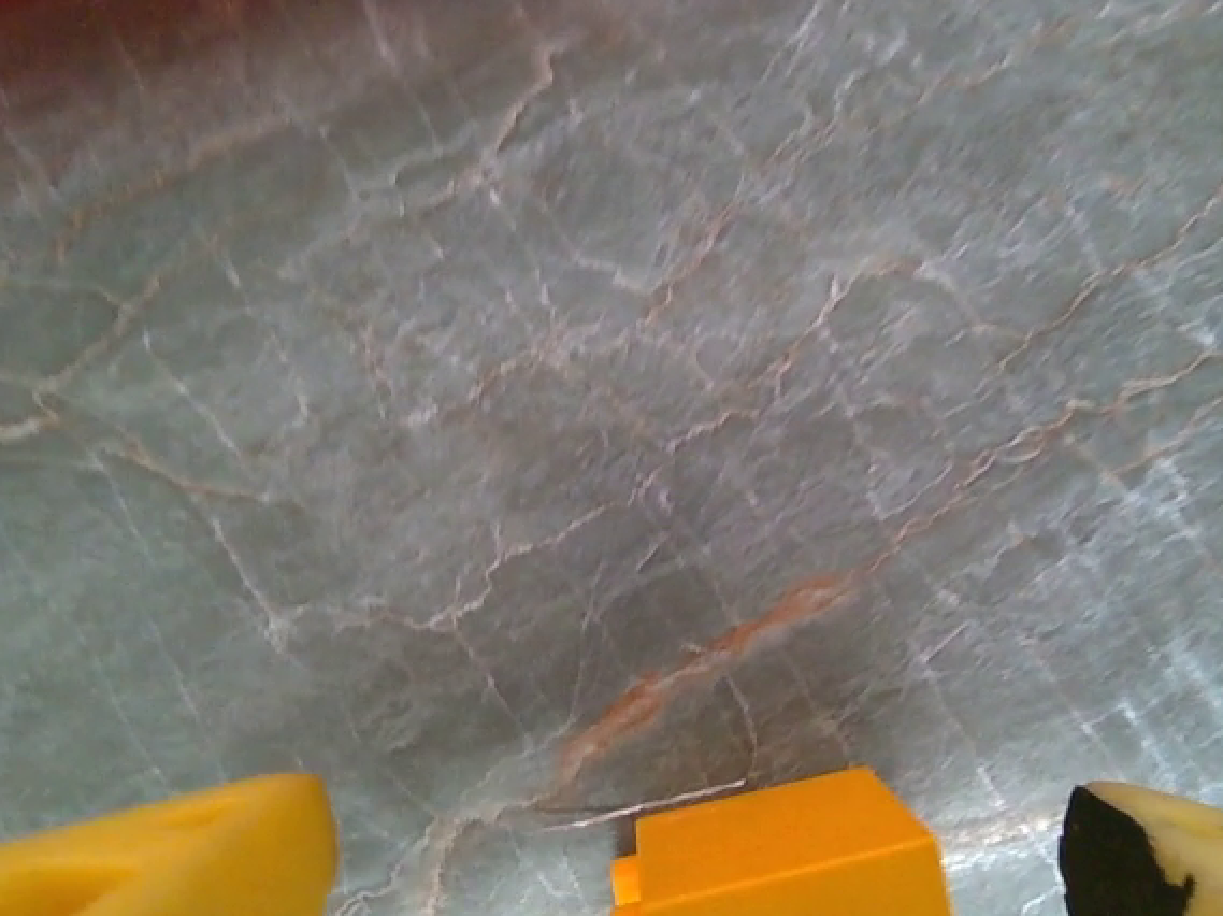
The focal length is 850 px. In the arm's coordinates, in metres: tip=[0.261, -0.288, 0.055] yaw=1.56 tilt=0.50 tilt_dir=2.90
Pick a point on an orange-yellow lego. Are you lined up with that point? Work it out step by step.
Orange-yellow lego: at (785, 908)
Where the gripper would land: (659, 744)
Error right in the image: about 0.013 m
Error up in the image: about -0.014 m
Image right, in the arm's axes = (cos(yaw), sin(yaw)) = (cos(1.56), sin(1.56)) = (0.011, 1.000)
Image up, in the arm's axes = (-sin(yaw), cos(yaw)) = (-1.000, 0.011)
Move = error right * image right + error up * image up = 0.013 * (0.011, 1.000) + (-0.014) * (-1.000, 0.011) = (0.014, 0.013) m
New position = tip + move = (0.261, -0.288) + (0.014, 0.013) = (0.275, -0.275) m
Distance to move = sqrt(0.014^2 + 0.013^2) = 0.019 m
Lined up (within 0.02 m)? 0.019 < 0.02, so yes
